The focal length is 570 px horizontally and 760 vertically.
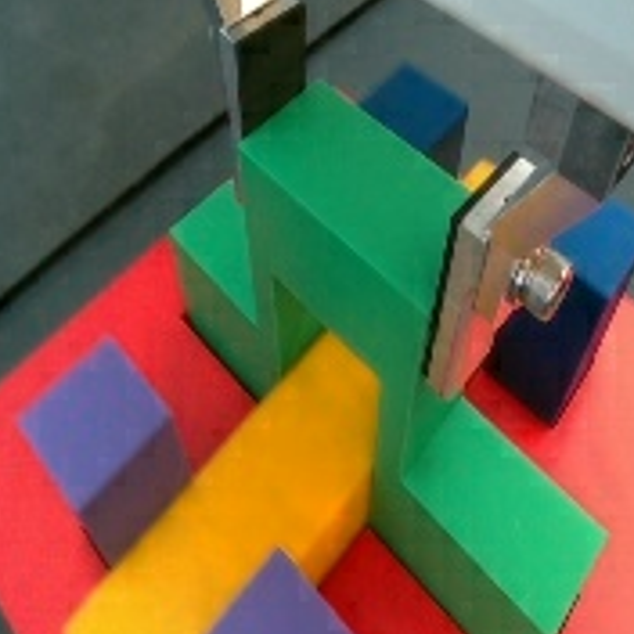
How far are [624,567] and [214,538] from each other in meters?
0.133

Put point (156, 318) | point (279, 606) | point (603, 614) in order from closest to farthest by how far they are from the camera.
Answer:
point (279, 606) → point (603, 614) → point (156, 318)

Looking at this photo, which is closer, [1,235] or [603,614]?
[603,614]

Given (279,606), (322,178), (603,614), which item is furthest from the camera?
(603,614)

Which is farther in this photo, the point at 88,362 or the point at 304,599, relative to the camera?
the point at 88,362

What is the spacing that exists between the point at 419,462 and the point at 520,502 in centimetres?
3.0

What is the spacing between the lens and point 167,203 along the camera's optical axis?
13.79 inches

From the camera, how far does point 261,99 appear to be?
0.495 ft

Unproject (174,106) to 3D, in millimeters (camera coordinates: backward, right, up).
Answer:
(-363, -89, 99)

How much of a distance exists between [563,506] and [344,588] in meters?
0.070

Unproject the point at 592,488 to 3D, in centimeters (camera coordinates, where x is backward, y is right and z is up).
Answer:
(-19.4, 9.7, -4.5)

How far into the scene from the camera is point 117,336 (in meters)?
0.231

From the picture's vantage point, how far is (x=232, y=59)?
0.461 feet

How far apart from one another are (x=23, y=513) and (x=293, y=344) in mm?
105

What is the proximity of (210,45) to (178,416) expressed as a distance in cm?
23.1

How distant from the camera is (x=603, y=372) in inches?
8.57

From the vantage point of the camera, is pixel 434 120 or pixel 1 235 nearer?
pixel 434 120

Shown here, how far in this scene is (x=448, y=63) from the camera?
1.361 feet

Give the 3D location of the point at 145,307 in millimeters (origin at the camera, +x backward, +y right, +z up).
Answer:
(-238, -72, 3)

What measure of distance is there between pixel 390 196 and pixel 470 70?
30.6 centimetres

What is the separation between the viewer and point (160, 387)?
21.8 cm

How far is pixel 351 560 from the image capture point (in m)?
0.184

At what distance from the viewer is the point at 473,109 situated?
15.27 inches
